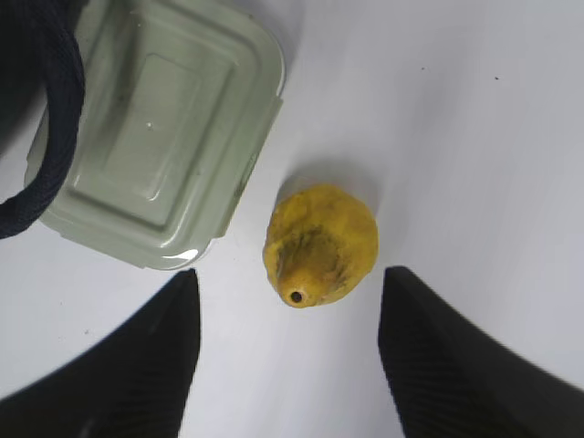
the pear width, estimated:
6.7 centimeters
lens-to-pear distance:
23.2 centimeters
